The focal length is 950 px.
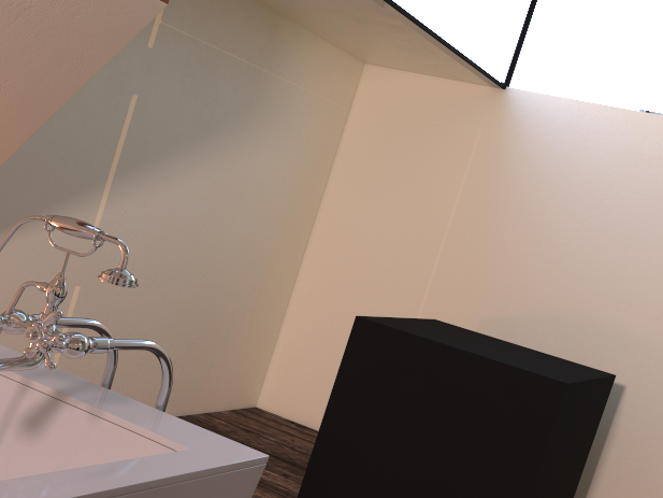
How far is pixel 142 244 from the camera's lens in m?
3.97

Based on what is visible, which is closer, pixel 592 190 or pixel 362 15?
pixel 362 15

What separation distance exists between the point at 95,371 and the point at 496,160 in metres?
2.12

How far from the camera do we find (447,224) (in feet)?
15.5

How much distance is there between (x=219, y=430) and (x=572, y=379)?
181 cm

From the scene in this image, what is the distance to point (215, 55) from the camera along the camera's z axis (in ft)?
13.2

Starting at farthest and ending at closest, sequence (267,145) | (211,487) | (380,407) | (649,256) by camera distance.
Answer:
(267,145)
(649,256)
(380,407)
(211,487)

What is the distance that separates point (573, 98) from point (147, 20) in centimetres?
253

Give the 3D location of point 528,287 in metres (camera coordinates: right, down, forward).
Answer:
(0.94, 0.18, 4.49)

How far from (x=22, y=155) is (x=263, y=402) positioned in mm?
2252

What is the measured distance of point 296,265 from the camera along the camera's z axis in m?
5.05

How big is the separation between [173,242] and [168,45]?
2.77 feet

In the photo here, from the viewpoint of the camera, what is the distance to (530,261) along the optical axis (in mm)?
4495

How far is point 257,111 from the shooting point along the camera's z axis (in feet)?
14.3

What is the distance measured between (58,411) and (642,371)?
299 cm

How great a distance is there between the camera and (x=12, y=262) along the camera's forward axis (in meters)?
3.42

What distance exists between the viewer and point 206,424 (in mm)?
4554

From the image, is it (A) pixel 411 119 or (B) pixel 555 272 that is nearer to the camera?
(B) pixel 555 272

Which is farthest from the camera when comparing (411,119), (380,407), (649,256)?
(411,119)

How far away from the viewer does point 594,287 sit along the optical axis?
14.2ft

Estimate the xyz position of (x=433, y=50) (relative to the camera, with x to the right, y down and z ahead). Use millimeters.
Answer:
(446, -865, 4161)

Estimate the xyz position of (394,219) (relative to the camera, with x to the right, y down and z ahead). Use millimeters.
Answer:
(325, -148, 4858)

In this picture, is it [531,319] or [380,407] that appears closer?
[380,407]
